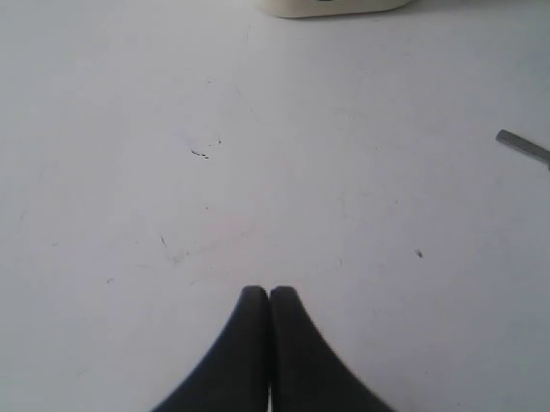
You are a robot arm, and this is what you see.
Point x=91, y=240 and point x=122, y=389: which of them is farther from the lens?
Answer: Point x=91, y=240
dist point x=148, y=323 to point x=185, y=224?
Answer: Approx. 6.2 centimeters
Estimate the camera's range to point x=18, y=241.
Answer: Approx. 27.5 centimeters
